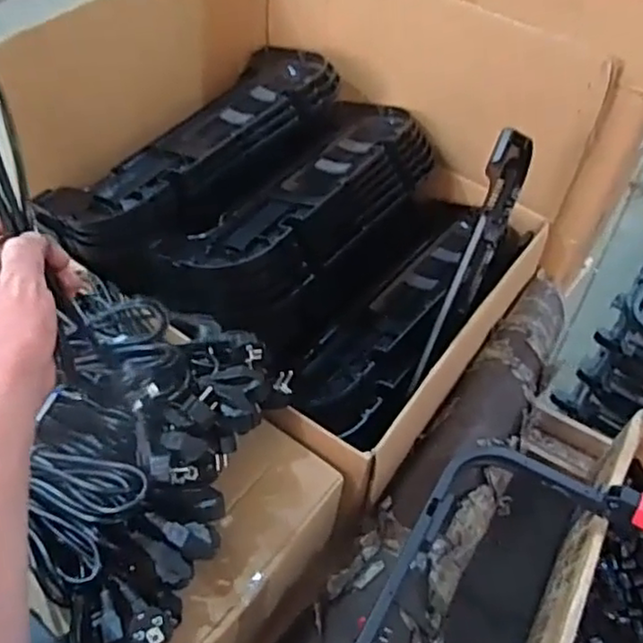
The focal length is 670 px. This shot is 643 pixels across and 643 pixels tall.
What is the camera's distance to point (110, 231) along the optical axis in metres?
0.845

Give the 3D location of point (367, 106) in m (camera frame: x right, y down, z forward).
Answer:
(0.076, -0.352, 1.127)

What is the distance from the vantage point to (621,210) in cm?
258.3

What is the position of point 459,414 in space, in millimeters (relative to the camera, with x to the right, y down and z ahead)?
(187, 128, 896)

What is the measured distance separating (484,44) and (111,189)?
0.546 meters

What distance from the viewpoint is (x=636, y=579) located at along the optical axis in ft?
2.939

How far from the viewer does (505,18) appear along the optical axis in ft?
2.989

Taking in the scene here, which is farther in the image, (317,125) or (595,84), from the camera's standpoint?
(317,125)

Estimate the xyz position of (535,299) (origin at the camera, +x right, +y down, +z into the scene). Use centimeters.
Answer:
(32.9, -3.2, 102.7)

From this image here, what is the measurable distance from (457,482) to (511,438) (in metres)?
0.128

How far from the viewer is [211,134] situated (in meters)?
0.947

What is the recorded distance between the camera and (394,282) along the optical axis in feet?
3.267

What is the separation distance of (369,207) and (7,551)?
654 millimetres

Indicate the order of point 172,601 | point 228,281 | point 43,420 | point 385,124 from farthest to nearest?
point 385,124 → point 228,281 → point 43,420 → point 172,601

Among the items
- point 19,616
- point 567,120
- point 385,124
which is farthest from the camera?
point 385,124

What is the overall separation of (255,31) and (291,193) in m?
0.343

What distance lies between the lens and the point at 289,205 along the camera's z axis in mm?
894

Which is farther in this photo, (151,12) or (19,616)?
(151,12)

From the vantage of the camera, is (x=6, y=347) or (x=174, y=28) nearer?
(x=6, y=347)

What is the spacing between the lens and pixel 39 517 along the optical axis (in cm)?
64.6

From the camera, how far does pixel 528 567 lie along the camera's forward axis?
3.201 feet

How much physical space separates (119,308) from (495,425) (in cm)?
50.7

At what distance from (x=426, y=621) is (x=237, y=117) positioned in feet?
2.383
